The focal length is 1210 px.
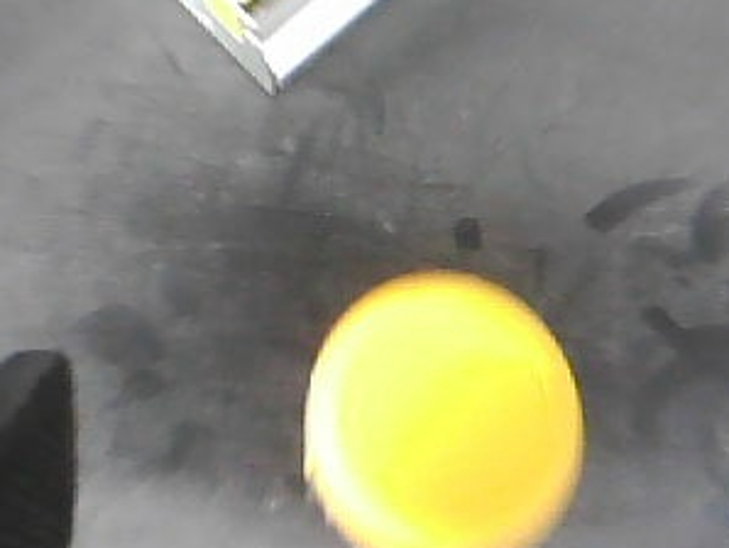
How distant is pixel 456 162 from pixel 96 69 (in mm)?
81

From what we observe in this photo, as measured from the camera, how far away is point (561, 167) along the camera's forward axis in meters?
0.260

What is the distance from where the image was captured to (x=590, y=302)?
25.4 centimetres

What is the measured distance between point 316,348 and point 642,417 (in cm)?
6.8

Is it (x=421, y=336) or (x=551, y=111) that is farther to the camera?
(x=551, y=111)

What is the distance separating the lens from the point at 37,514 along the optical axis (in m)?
0.111

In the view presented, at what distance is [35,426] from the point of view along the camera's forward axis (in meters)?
0.108

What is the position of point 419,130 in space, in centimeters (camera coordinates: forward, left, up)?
(26.2, -1.2, 3.1)

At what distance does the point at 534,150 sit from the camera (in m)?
0.261

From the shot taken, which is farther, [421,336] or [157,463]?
[157,463]

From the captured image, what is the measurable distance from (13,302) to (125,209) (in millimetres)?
29

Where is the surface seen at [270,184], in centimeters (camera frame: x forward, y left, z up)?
(26.0, 2.0, 1.9)

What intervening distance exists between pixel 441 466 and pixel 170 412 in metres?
0.092

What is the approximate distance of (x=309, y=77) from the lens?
0.866 ft

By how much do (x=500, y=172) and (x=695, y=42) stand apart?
5.4 centimetres

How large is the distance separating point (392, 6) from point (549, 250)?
0.065m

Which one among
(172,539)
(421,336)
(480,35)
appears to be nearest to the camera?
(421,336)

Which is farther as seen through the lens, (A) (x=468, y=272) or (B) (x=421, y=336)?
(A) (x=468, y=272)

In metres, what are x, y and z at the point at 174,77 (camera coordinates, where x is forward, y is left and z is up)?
(0.264, 0.042, 0.043)

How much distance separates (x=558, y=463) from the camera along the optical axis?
0.175 meters

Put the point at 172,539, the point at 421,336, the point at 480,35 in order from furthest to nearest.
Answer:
the point at 480,35 > the point at 172,539 > the point at 421,336

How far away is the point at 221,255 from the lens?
0.842ft

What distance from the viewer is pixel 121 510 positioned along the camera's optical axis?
247 millimetres
